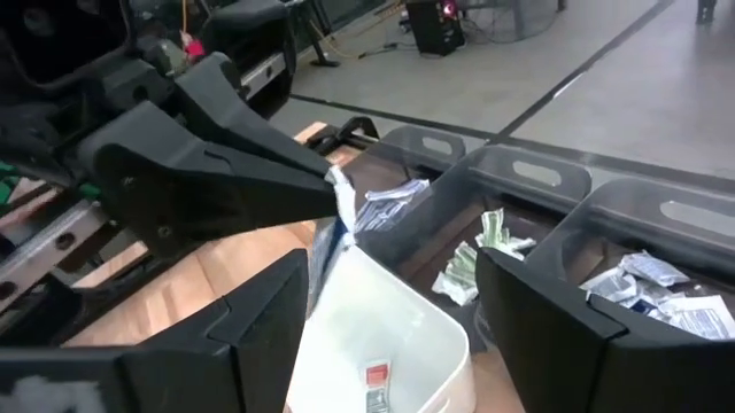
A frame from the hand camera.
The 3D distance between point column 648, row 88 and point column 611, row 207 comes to 85.9 inches.
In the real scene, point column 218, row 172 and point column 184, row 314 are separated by 19.4 inches, point to point.
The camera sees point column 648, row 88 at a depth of 77.9 inches.
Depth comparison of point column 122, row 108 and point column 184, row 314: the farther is point column 184, row 314.
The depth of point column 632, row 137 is 68.8 inches.
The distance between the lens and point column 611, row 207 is 13.1 inches.
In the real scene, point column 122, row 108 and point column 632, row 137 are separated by 83.6 inches, point to point.
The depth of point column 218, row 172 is 4.9 inches.
